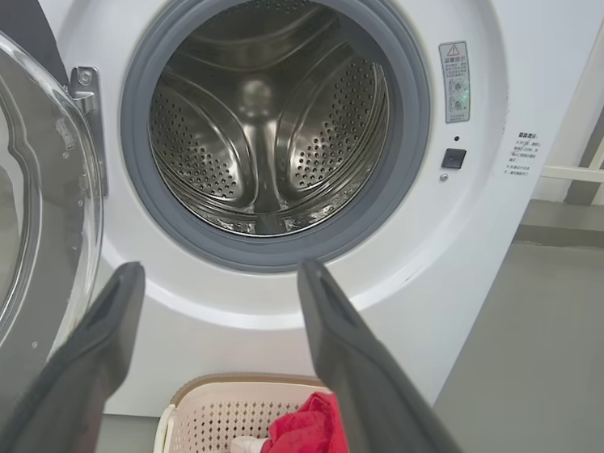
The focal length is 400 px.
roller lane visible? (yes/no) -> No.
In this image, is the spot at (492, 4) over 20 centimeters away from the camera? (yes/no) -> Yes.
